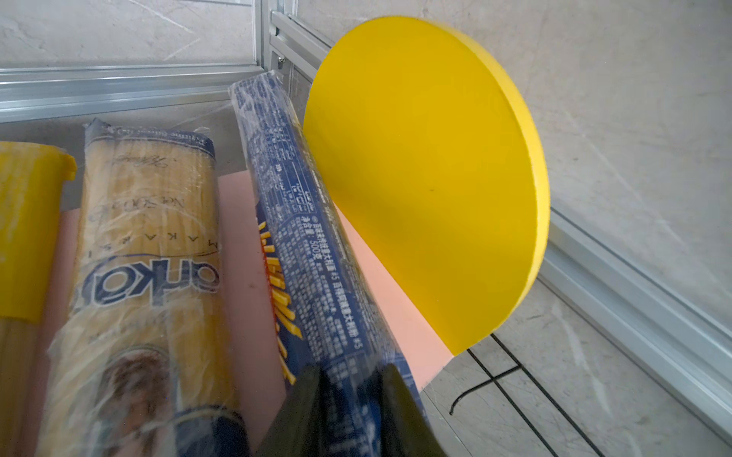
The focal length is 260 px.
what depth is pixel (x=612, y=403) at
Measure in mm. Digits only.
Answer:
185
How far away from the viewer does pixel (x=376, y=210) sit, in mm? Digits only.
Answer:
179
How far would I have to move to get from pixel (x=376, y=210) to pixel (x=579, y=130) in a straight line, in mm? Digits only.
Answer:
125
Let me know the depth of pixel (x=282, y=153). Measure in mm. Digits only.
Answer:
126
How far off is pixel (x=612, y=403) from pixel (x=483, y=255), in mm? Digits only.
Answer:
175
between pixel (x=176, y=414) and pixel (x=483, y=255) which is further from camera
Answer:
pixel (x=483, y=255)
